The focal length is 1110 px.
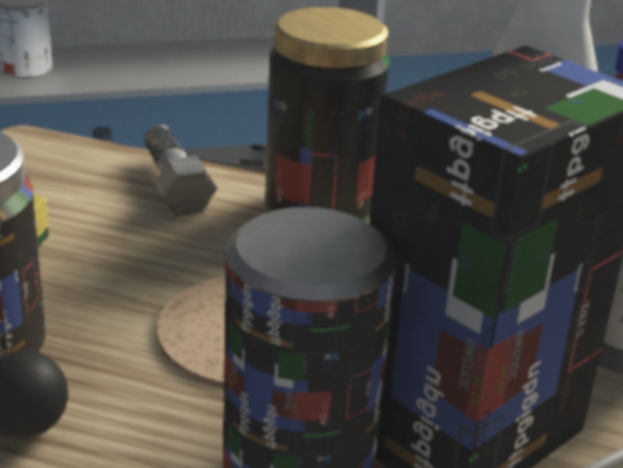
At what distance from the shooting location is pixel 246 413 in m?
0.441

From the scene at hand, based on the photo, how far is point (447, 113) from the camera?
1.361 ft

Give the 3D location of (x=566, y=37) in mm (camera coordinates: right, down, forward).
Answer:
(113, -87, 496)

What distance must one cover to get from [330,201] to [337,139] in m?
0.040

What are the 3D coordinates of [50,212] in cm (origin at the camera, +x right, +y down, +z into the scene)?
(-16.0, -1.3, 68.4)

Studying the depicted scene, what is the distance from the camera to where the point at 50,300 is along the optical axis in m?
0.602

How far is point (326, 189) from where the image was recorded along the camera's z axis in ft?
2.149

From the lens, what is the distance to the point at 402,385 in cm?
47.3

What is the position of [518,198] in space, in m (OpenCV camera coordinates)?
(0.074, -0.013, 0.397)

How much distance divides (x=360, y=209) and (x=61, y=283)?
0.182 m

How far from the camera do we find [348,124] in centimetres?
63.6

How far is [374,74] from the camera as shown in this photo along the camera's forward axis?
2.071 feet

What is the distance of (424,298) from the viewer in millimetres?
446

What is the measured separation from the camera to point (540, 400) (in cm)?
48.1
